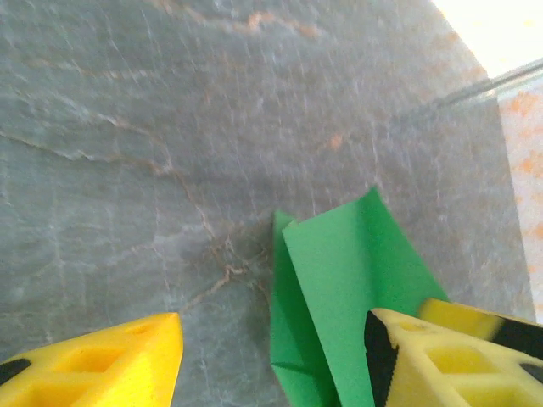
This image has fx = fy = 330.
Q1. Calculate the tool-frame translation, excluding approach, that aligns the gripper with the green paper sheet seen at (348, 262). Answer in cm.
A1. 4.3 cm to the right, 3.9 cm down

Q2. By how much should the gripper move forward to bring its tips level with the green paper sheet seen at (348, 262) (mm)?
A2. around 85 mm

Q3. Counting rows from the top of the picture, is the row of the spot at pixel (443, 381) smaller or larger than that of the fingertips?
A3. larger

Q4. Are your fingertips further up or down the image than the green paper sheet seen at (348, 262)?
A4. down

